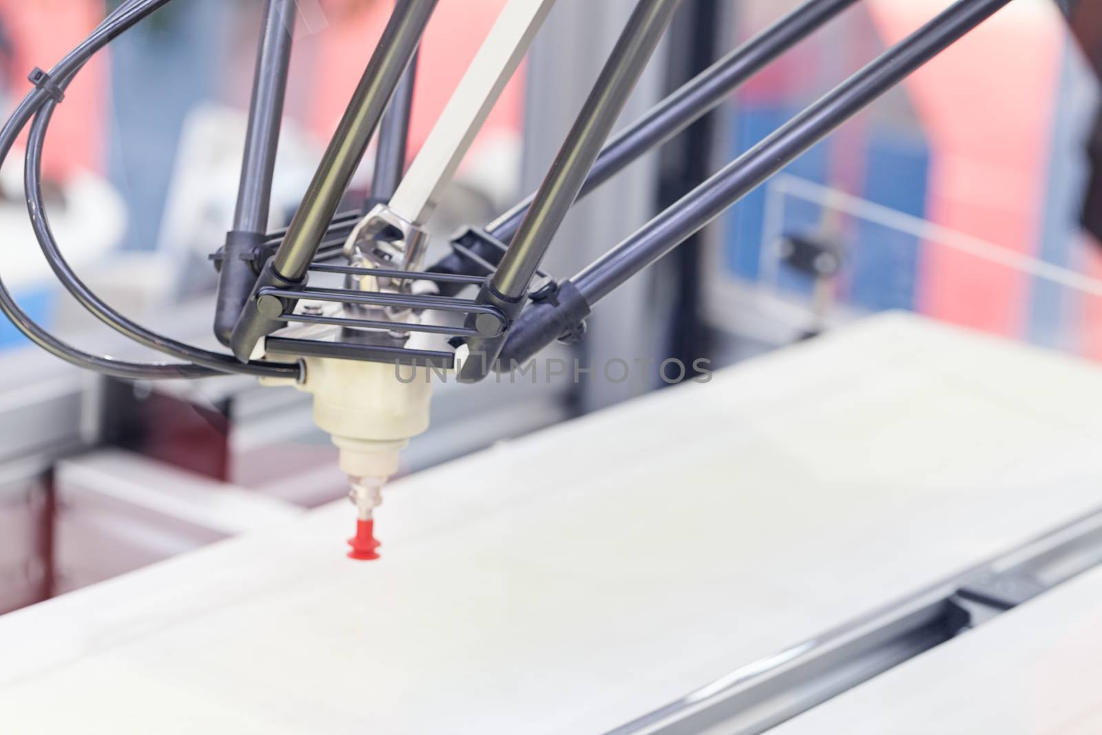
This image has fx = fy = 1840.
- Can I get the width of the white plastic nozzle housing?
- Side to side, the width of the white plastic nozzle housing is about 0.10 metres.
- What is the depth value of the white plastic nozzle housing?
- The distance between the lens and the white plastic nozzle housing is 1.31 metres.
